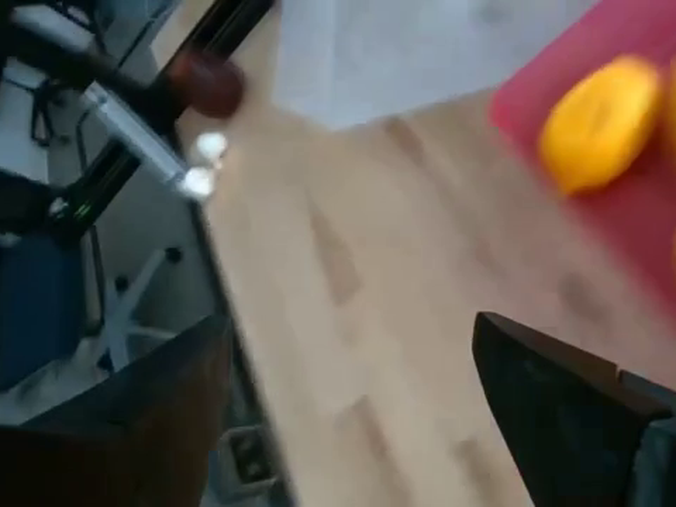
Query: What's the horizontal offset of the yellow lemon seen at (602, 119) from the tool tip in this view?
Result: 13.4 cm right.
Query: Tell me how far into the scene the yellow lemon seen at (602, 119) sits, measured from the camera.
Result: 23.2 cm.
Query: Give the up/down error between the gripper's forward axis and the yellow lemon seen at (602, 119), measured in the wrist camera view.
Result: 3.9 cm up.
